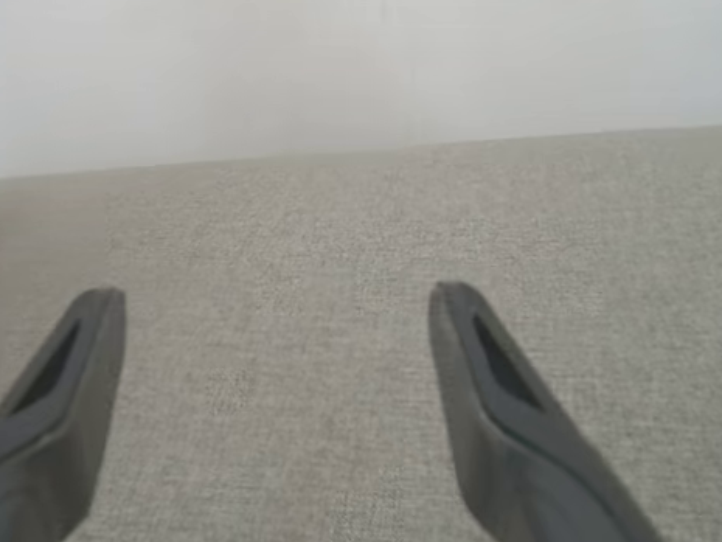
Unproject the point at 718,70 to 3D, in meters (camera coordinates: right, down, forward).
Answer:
(0.225, -0.127, 0.491)

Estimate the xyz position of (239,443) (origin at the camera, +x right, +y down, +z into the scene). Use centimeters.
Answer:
(-3.5, 5.0, 22.2)

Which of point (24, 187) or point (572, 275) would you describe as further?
point (24, 187)

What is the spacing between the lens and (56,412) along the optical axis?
0.081 meters

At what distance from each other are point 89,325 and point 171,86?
49.0cm

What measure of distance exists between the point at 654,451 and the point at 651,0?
0.359m

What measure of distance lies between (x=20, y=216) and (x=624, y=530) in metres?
0.356

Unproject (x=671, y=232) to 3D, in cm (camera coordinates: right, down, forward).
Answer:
(11.2, -1.4, 28.5)

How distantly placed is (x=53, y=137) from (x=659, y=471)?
530 millimetres

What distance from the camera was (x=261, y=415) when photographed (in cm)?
22.9

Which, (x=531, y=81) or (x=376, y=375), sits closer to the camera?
(x=376, y=375)

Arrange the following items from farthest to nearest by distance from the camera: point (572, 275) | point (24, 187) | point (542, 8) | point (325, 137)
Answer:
point (325, 137), point (542, 8), point (24, 187), point (572, 275)

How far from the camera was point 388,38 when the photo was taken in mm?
510

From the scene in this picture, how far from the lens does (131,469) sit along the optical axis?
218mm

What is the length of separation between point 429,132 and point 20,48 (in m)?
0.314

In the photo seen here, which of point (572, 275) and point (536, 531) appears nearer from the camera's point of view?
point (536, 531)

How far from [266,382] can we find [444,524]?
7.4cm

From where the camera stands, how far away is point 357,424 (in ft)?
0.727

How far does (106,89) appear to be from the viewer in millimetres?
559

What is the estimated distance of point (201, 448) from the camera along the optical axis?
0.222 meters

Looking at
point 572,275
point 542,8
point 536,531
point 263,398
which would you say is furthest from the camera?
point 542,8

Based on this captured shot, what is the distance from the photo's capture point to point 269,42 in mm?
522

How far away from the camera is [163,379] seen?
0.812 ft
